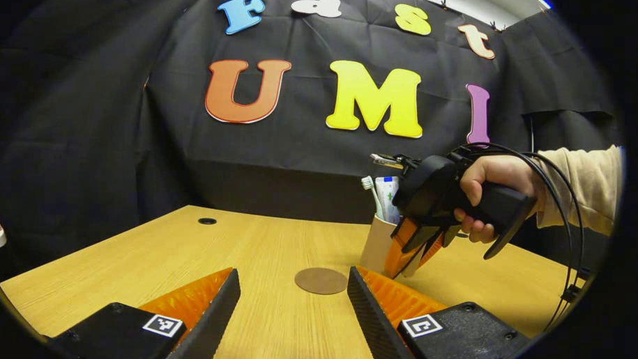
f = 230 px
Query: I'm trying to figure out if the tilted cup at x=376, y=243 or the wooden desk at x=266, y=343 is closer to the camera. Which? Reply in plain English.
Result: The wooden desk is nearer the lens.
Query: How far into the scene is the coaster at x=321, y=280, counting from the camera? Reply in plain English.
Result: 337 millimetres from the camera.
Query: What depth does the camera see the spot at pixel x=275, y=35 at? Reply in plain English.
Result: Approximately 705 millimetres.
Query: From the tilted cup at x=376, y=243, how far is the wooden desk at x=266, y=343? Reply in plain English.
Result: Roughly 237 millimetres.
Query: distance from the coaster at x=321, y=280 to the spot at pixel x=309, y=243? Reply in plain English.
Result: Estimated: 164 millimetres.
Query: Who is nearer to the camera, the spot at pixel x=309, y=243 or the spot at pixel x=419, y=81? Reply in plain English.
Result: The spot at pixel x=309, y=243 is in front.
